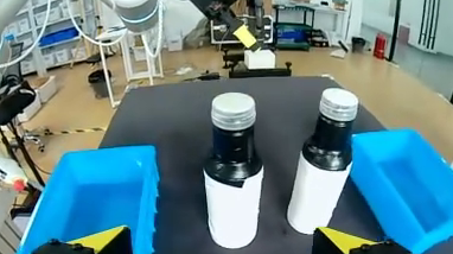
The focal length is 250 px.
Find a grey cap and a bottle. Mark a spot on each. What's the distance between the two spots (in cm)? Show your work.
Grey cap: pixel (235, 112), depth ≈ 21.0 cm
Bottle: pixel (324, 165), depth ≈ 25.9 cm
Offset across the image ≈ 10.9 cm
Depth offset = 25.9 − 21.0 = 4.9 cm
Distance = √(offset across the image² + depth offset²) = √(10.9² + 4.9²) = 12.0 cm
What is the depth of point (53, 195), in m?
0.295
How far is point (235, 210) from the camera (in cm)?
26.6
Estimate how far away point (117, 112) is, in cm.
61.7
